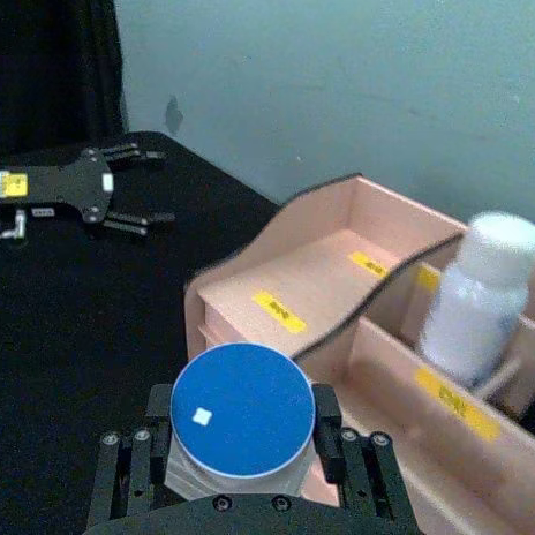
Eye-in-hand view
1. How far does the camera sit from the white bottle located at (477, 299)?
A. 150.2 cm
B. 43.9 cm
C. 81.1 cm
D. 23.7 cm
D
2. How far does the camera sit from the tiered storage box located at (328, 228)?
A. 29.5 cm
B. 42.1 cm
B
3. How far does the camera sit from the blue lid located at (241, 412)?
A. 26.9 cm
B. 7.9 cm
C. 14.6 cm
C
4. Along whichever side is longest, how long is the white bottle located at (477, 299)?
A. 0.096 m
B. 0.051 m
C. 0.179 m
A
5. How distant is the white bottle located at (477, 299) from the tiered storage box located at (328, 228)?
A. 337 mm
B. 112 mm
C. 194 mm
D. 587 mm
C
